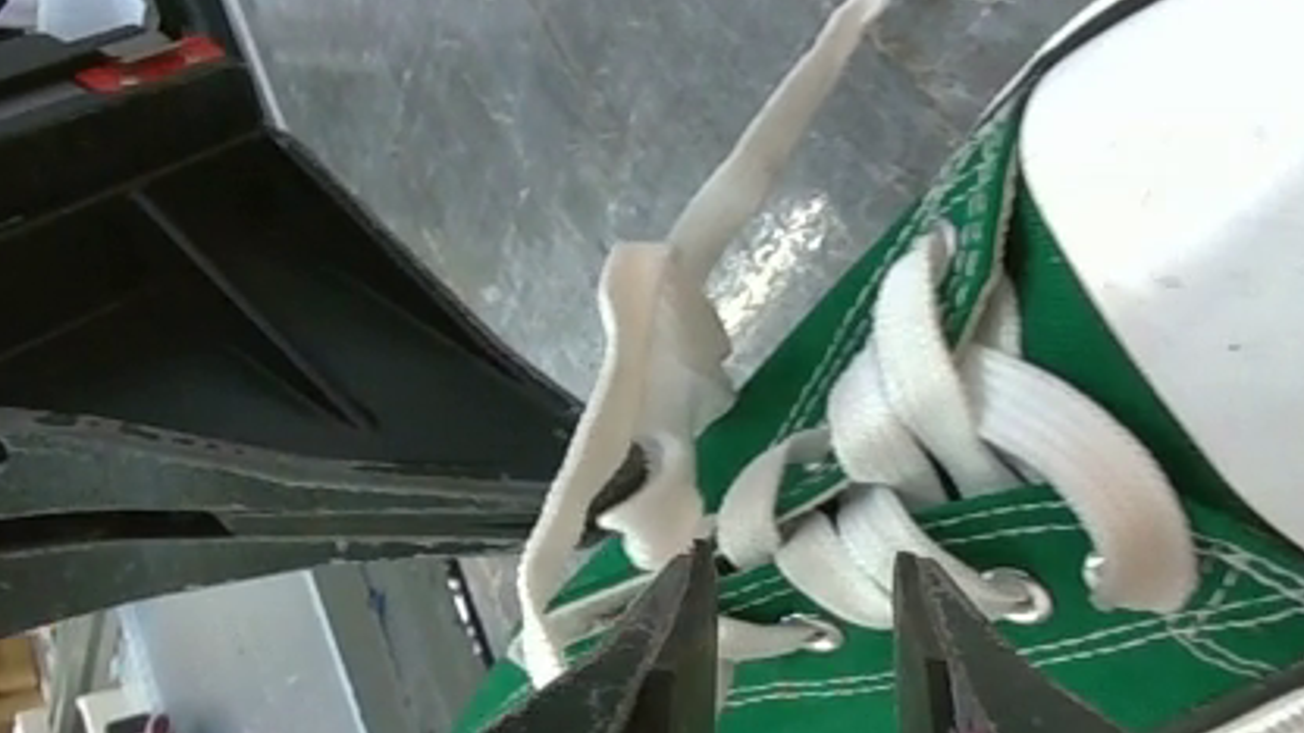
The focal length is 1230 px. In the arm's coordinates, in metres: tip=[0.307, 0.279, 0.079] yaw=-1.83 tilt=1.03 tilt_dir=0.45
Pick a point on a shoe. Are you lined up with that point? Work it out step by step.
Shoe: pixel (1299, 311)
Where the gripper would land if lowered vertically: (1123, 499)
Error right in the picture ≈ 0.048 m
Error up in the picture ≈ 0.034 m
Picture right, in the arm's axes = (cos(yaw), sin(yaw)) = (cos(-1.83), sin(-1.83)) = (-0.256, -0.967)
Picture up, in the arm's axes = (-sin(yaw), cos(yaw)) = (0.967, -0.256)
Move = error right × picture right + error up × picture up = 0.048 × (-0.256, -0.967) + 0.034 × (0.967, -0.256) = (0.021, -0.055) m
Goal = tip + move = (0.307, 0.279) + (0.021, -0.055) = (0.328, 0.224) m
Length of the move = √(0.021² + (-0.055)²) = 0.059 m
Lined up (within 0.02 m)? 0.059 ≥ 0.02, so no
